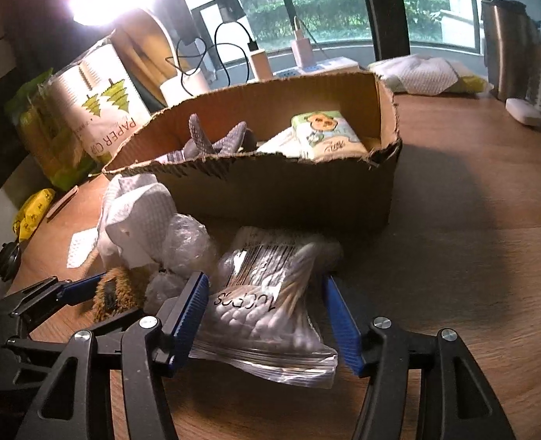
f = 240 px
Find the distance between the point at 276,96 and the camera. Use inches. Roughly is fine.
I'd say 9 inches.
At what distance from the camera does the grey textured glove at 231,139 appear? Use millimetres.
172 millimetres, roughly.
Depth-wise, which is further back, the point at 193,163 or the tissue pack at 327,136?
The tissue pack at 327,136, it's more distant.
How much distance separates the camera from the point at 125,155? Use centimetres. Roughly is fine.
Looks like 23 centimetres.
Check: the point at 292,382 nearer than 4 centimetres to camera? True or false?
false
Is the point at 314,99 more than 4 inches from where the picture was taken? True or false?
true
